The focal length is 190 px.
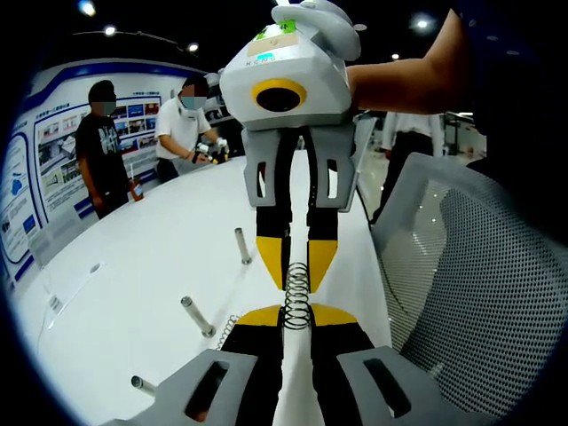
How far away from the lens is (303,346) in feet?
0.496

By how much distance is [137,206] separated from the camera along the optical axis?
665mm

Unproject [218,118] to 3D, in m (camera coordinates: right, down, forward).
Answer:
(-0.953, -1.323, 2.119)

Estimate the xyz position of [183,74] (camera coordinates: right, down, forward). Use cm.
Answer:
(-178.0, -239.1, 204.5)

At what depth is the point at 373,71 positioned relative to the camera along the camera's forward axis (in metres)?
0.160

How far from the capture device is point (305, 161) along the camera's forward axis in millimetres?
971

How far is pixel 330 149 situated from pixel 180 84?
11.156 ft

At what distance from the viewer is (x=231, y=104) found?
8.8cm

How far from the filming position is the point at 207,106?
2.427 m

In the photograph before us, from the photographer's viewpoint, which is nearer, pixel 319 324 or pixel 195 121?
pixel 319 324

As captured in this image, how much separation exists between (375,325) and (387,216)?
0.189m

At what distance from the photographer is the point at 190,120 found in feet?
3.731

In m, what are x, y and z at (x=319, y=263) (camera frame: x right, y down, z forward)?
(0.020, 0.032, 0.130)

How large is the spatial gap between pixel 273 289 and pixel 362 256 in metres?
0.138

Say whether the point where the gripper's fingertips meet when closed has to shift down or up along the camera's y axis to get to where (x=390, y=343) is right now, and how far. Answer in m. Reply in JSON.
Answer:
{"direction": "down", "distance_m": 0.065}

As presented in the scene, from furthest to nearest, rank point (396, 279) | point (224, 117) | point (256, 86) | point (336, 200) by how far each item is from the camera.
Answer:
point (224, 117)
point (396, 279)
point (336, 200)
point (256, 86)

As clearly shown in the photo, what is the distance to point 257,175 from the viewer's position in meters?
0.136

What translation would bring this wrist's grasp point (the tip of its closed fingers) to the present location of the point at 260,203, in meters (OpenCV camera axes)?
(-0.025, -0.069, 0.018)

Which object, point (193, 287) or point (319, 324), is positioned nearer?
point (319, 324)

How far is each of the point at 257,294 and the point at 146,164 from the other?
8.527 ft

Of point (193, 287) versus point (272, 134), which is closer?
point (272, 134)

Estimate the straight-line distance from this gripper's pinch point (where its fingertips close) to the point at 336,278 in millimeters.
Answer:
132

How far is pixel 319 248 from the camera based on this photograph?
0.417ft

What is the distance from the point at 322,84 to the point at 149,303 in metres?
0.317

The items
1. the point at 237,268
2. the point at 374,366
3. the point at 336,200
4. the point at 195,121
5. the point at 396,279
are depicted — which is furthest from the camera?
the point at 195,121

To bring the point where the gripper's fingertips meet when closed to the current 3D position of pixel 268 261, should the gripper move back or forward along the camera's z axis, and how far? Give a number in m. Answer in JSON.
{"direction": "forward", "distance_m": 0.022}

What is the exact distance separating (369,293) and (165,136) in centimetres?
142.2
